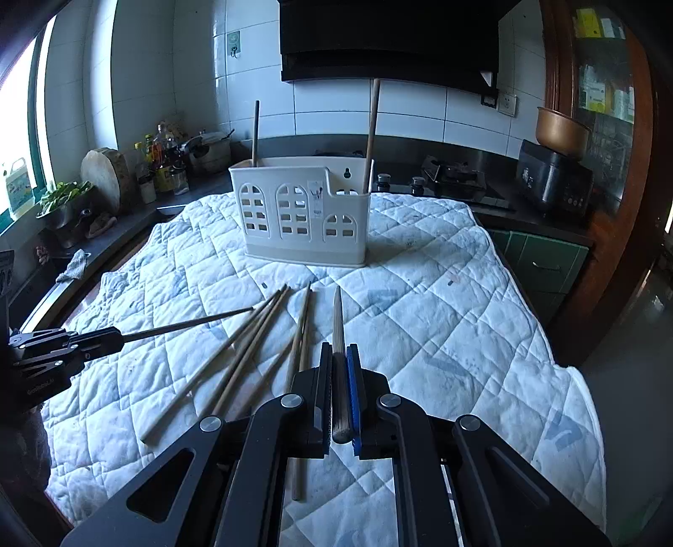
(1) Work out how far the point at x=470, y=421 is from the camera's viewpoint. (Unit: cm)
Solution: ~6.6 cm
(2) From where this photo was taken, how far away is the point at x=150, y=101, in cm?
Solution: ~74.1 cm
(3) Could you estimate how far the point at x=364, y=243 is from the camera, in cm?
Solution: ~35.6 cm
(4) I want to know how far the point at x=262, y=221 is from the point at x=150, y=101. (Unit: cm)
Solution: ~115.8 cm
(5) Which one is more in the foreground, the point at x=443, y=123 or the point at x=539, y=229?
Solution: the point at x=539, y=229
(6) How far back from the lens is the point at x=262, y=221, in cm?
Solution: ~35.5 cm
